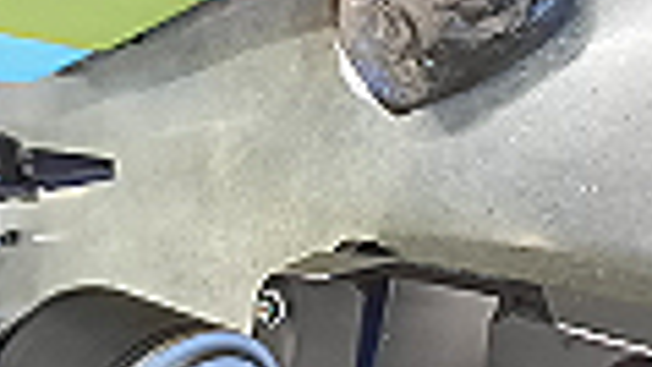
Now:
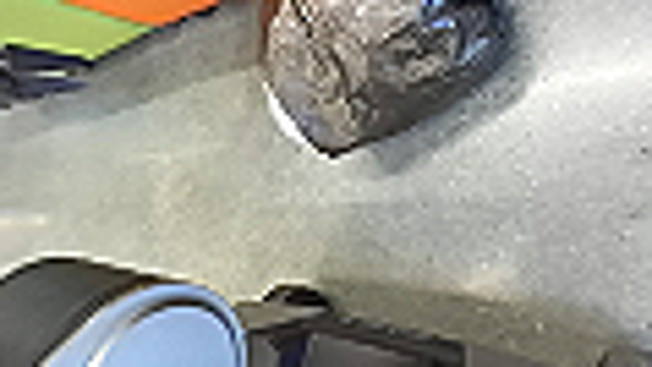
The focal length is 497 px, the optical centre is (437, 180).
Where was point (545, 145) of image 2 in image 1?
[610, 99]
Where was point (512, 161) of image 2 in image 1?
[576, 116]
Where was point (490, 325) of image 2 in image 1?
[554, 271]
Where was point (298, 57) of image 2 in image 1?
[370, 19]
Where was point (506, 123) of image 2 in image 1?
[571, 79]
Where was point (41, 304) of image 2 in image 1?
moved
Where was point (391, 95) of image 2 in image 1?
[464, 52]
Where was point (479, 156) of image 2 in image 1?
[540, 111]
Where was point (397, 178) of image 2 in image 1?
[458, 135]
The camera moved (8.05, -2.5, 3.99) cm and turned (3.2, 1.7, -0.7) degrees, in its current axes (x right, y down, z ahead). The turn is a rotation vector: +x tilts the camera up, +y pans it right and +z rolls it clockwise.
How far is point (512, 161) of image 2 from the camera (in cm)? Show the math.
Same point in image 1: (576, 116)
Lens distortion: small
Corrected for the turn = (576, 116) rotated by (-3.2, -1.7, 0.7) degrees = (560, 146)
Parallax in x = 560 - 512 = 48 px
Pixels from centre = 560 - 437 = 123 px
Depth = (focal length * move right - pixels from centre * move ahead) / parallax = (497 * 8.05 - 123 * 3.99) / 48 = (4000.85 - 490.77) / 48 = 3510.08 / 48 = 73.1 cm
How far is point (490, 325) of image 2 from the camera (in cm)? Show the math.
Same point in image 1: (554, 271)
Lens distortion: small
Corrected for the turn = (554, 271) rotated by (-3.2, -1.7, 0.7) degrees = (539, 301)
Parallax in x = 539 - 490 = 49 px
Pixels from centre = 539 - 437 = 102 px
Depth = (focal length * move right - pixels from centre * move ahead) / parallax = (497 * 8.05 - 102 * 3.99) / 49 = (4000.85 - 406.98) / 49 = 3593.87 / 49 = 73.3 cm
